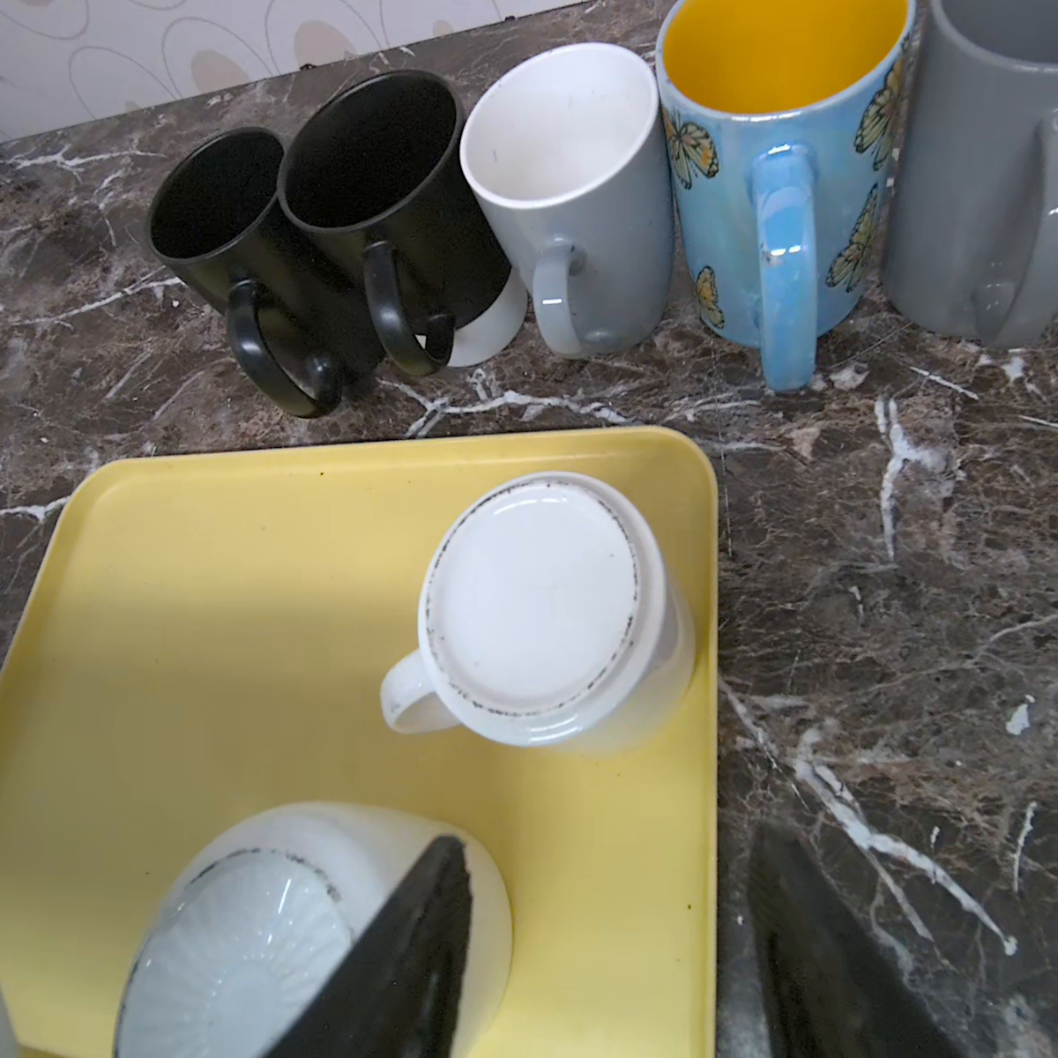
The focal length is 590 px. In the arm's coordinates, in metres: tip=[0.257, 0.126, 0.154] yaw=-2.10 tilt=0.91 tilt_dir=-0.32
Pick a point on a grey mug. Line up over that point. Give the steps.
Grey mug: pixel (1049, 166)
Spot straight below the gripper: (703, 828)
Error right in the picture ≈ 0.124 m
Error up in the picture ≈ 0.165 m
Picture right, in the arm's axes = (cos(yaw), sin(yaw)) = (cos(-2.10), sin(-2.10)) = (-0.505, -0.863)
Picture up, in the arm's axes = (-sin(yaw), cos(yaw)) = (0.863, -0.505)
Move = error right * picture right + error up * picture up = 0.124 * (-0.505, -0.863) + 0.165 * (0.863, -0.505) = (0.080, -0.190) m
New position = tip + move = (0.257, 0.126) + (0.080, -0.190) = (0.337, -0.064) m
Length of the move = sqrt(0.080^2 + (-0.190)^2) = 0.206 m
Already lined up (within 0.02 m)? 0.206 >= 0.02, so no
